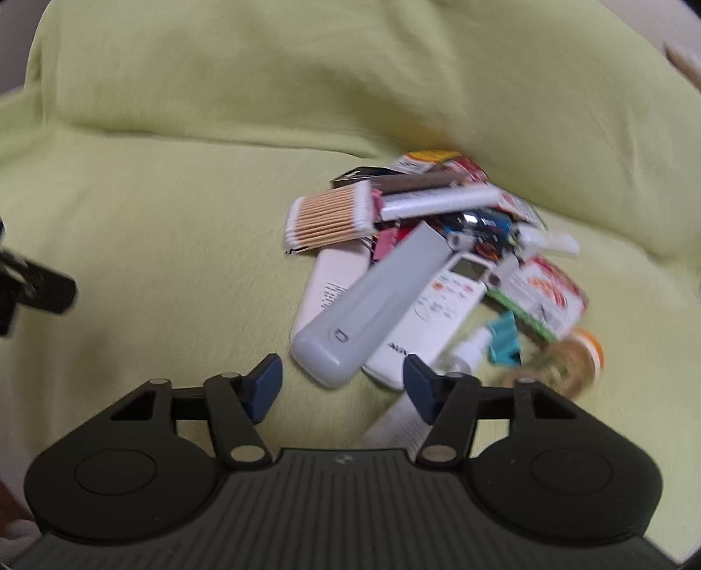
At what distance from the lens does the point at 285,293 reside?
25.9 cm

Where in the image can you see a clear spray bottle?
[460, 351]

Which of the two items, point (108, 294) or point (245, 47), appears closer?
point (108, 294)

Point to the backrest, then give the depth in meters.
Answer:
[263,79], 0.439 meters

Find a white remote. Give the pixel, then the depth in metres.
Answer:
[438,307], 0.257 metres

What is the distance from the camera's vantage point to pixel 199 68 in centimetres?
42.3

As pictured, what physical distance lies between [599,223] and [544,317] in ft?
1.316

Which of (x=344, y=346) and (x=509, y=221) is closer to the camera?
(x=344, y=346)

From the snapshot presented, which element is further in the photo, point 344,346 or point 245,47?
point 245,47

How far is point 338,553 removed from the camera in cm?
3.6

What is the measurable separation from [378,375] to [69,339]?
0.234m

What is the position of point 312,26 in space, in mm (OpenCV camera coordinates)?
(-53, -409, 395)

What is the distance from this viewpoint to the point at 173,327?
0.216m

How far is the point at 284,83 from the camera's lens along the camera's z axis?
443mm

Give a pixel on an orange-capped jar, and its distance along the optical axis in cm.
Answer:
[565, 362], 18.2 cm

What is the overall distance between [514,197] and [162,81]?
2.045 ft

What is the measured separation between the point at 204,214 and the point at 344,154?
0.270 m

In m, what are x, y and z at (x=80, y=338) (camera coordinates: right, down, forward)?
(-0.201, 0.036, 0.188)

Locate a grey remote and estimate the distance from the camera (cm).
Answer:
(373,303), 23.2 cm

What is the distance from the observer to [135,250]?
0.268 m

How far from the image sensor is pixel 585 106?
374mm

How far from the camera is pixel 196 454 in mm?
55
